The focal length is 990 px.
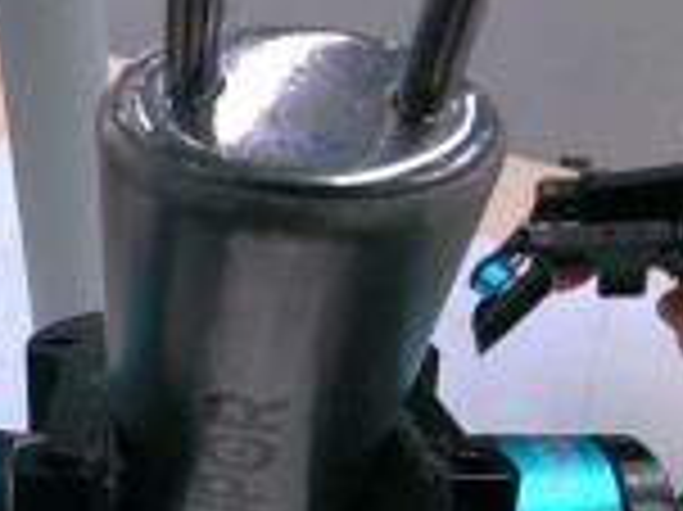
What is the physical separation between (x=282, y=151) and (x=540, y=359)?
19.83 inches

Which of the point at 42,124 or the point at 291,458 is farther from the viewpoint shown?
the point at 42,124

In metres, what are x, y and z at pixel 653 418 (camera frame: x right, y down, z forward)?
(0.155, 0.085, 0.539)

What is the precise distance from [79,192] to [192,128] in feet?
0.374

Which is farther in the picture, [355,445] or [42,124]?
[42,124]

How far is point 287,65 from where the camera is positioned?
0.075m

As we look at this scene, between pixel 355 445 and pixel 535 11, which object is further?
pixel 535 11

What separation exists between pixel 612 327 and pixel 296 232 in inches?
21.00

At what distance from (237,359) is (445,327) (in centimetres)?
49.4

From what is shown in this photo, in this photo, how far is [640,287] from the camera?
41.1cm

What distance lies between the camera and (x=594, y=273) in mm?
407

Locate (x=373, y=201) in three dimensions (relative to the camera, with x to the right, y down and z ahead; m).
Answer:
(0.002, -0.003, 0.066)

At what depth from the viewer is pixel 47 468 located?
0.076 metres

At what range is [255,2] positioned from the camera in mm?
1786

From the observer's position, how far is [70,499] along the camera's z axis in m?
0.075

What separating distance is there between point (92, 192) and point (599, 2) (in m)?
1.898

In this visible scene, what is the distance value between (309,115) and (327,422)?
0.082 ft

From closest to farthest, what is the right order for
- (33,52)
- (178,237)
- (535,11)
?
(178,237), (33,52), (535,11)

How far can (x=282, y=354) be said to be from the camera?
2.90 inches

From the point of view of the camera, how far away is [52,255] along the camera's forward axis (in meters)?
0.184

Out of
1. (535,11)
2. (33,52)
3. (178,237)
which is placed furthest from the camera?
(535,11)

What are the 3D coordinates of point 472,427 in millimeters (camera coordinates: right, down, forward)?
(64, 88, 517)

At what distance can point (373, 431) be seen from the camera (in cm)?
8.5
